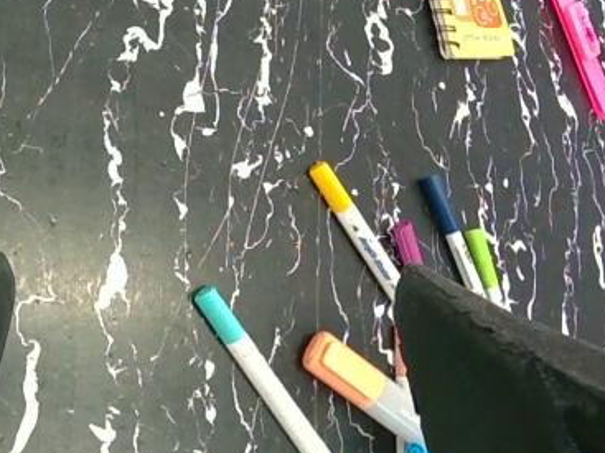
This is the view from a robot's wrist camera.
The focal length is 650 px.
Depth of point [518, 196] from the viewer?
516 millimeters.
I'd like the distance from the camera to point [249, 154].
363 millimeters.
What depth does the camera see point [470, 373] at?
111 millimeters.
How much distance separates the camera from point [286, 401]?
345 millimeters.
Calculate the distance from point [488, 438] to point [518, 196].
436 millimeters.
